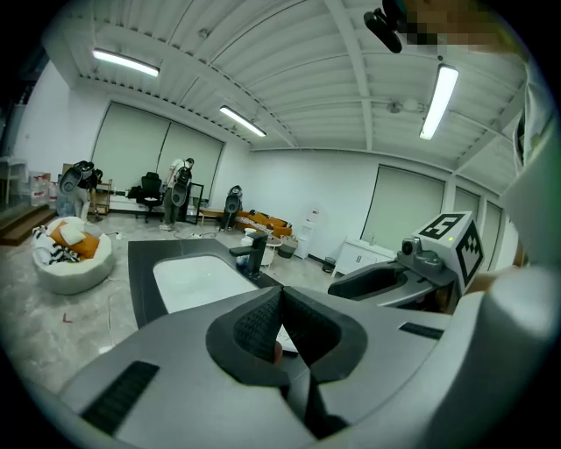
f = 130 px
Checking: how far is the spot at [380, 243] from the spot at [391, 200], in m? 1.02 meters.
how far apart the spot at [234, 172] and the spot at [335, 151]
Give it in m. 3.43 meters.
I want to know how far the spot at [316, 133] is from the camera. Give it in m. 2.96 meters.
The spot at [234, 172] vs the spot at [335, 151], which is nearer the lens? The spot at [335, 151].
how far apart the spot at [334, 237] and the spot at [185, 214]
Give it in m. 3.89 meters.
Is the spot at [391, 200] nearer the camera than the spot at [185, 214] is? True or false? True.
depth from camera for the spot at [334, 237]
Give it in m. 3.06 meters.
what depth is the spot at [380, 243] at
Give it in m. 2.57 meters.
